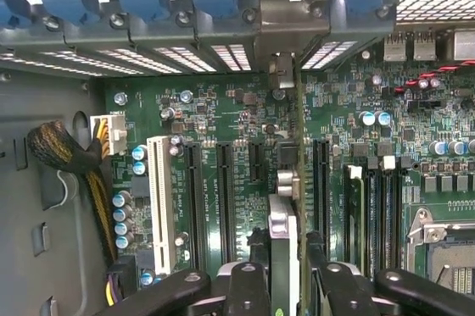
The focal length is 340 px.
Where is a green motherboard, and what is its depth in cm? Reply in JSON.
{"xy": [229, 123], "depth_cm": 21.3}
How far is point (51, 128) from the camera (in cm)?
14.8
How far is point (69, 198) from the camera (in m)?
0.173
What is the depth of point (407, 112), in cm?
21.4
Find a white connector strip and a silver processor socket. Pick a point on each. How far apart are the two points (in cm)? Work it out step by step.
White connector strip: at (159, 200), depth ≈ 20.6 cm
Silver processor socket: at (463, 256), depth ≈ 22.1 cm
Difference across the image ≈ 20.1 cm
Depth difference = 22.1 − 20.6 = 1.5 cm
Straight-line distance = √(difference across the image² + depth difference²) = √(20.1² + 1.5²) = 20.2 cm
